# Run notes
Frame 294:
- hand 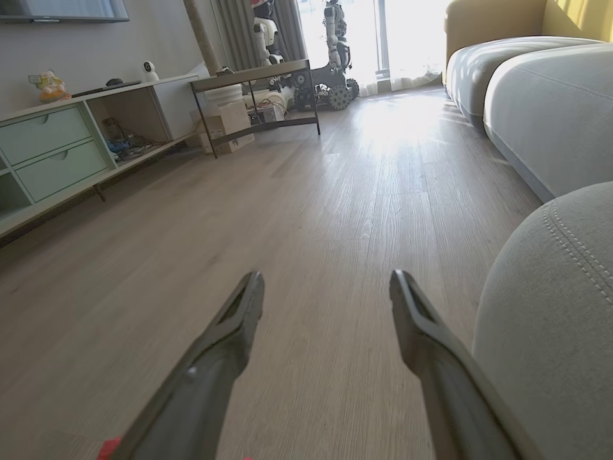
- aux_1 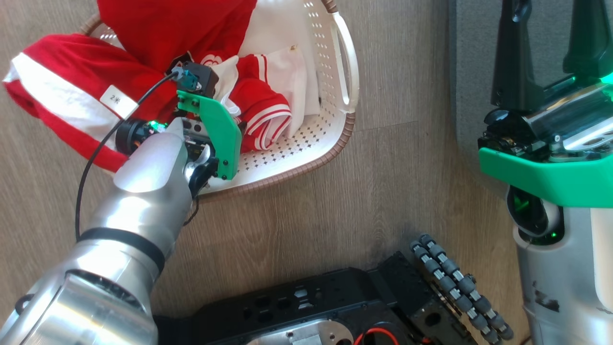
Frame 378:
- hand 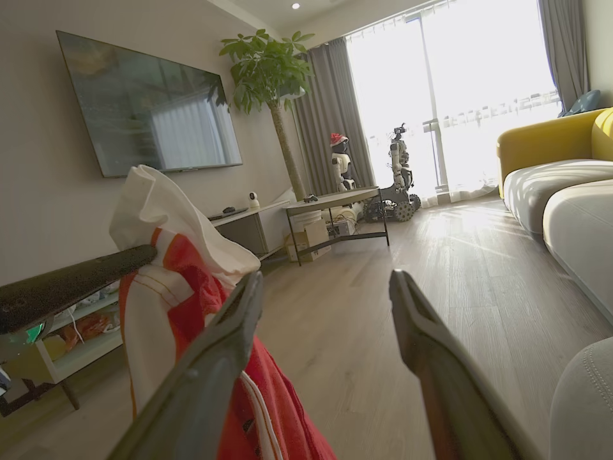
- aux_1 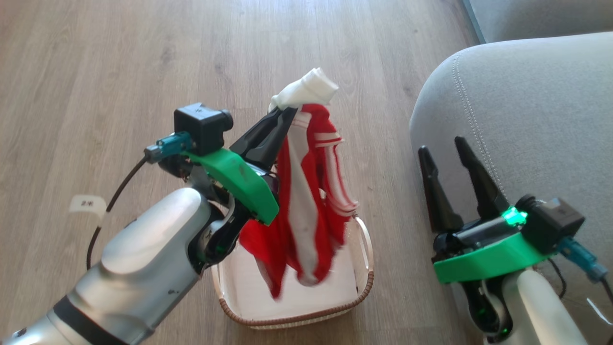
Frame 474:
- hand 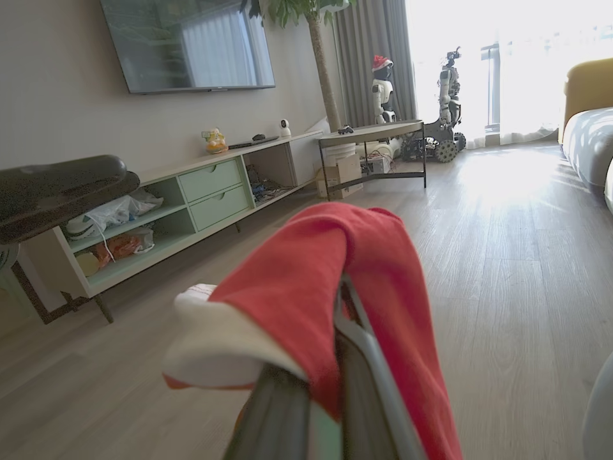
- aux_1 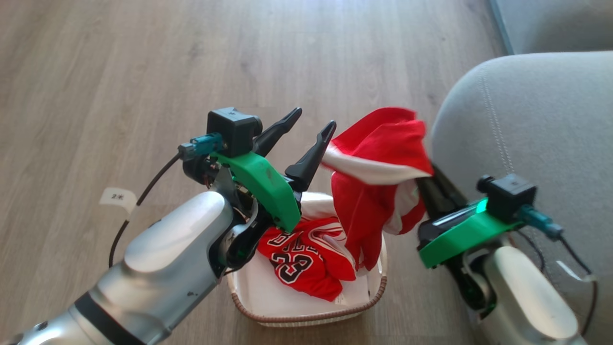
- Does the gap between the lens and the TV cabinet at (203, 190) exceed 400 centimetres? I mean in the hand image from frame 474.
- No
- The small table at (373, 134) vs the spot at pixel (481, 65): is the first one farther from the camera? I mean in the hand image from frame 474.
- No
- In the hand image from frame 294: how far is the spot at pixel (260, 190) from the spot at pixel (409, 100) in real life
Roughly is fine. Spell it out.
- One hundred seventy-six centimetres
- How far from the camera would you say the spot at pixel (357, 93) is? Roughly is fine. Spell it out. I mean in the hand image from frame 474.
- Three hundred forty-five centimetres
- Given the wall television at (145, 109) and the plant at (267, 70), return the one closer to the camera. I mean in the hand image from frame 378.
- The wall television
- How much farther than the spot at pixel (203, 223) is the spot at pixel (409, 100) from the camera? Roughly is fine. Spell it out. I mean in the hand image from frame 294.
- One hundred thirty-two centimetres
